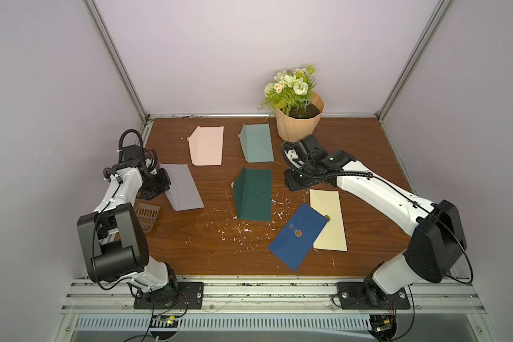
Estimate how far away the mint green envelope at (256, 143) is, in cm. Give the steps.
Endpoints: (241, 143), (272, 143)
True size ≈ 13.8 cm
Size in the image = 272 - 241 = 31 px
Focal length ≈ 250 px
Depth = focal length · true size / size in the image = 250 · 13.8 / 31 = 111.3 cm
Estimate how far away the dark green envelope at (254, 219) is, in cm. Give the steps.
Endpoints: (237, 217), (271, 221)
True size ≈ 12.7 cm
Size in the image = √((271 - 237)² + (221 - 217)²) = 34 px
Depth = focal length · true size / size in the image = 250 · 12.7 / 34 = 93.4 cm
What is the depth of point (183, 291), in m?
0.756
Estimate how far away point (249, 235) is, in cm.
86.7
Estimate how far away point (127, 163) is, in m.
0.665
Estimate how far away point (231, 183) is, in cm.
94.7
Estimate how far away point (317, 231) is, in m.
0.873
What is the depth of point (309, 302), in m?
0.741
